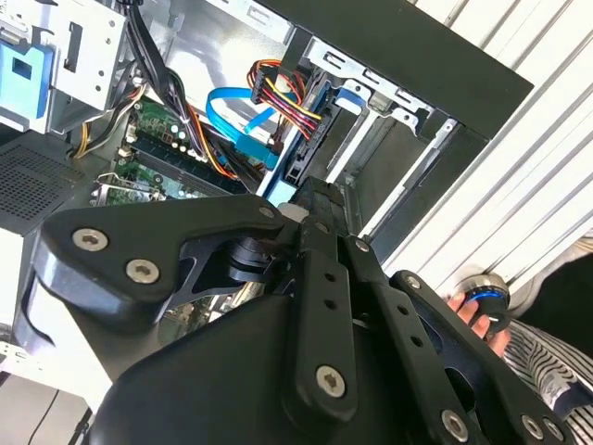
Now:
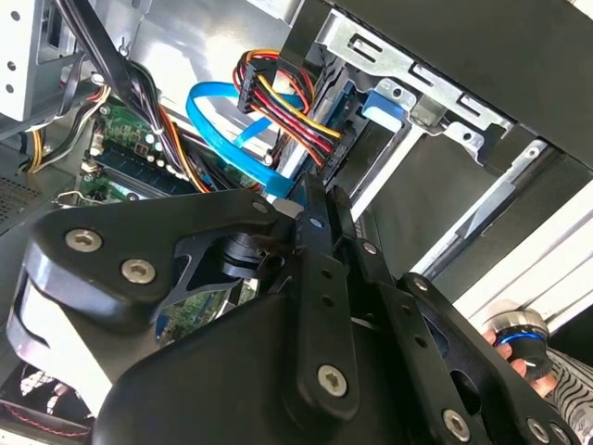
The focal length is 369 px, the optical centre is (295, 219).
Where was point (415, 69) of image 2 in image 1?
[367, 73]
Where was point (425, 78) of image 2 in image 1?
[374, 79]
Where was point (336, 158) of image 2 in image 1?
[319, 134]
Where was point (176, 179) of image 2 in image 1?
[196, 161]
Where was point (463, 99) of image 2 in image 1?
[399, 92]
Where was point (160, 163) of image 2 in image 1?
[182, 149]
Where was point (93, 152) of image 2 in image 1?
[129, 140]
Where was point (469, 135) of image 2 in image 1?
[407, 117]
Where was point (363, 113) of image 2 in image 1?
[336, 102]
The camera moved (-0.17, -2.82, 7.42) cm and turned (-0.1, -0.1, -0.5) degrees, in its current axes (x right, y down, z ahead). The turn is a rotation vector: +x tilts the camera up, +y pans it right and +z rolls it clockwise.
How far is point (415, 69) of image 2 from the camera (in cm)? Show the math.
Match in image 1: (367, 73)
Lens distortion: small
Without the rotation = (367, 73) rotated by (0.1, 0.1, 0.5) degrees = (369, 73)
Shift in x = 369 - 415 = -46 px
Pixels from centre = 369 - 295 = 74 px
Depth = (focal length * move right - pixels from centre * move ahead) / shift = (369 * (-0.17) - 74 * 7.42) / (-46) = (-62.73 - 549.08) / (-46) = -611.81 / (-46) = 13.3 cm
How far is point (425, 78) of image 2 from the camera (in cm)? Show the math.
Match in image 1: (374, 79)
Lens distortion: small
Without the rotation = (374, 79) rotated by (0.1, 0.1, 0.5) degrees = (376, 79)
Shift in x = 376 - 425 = -49 px
Pixels from centre = 376 - 295 = 81 px
Depth = (focal length * move right - pixels from centre * move ahead) / shift = (369 * (-0.17) - 81 * 7.42) / (-49) = (-62.73 - 601.02) / (-49) = -663.75 / (-49) = 13.5 cm
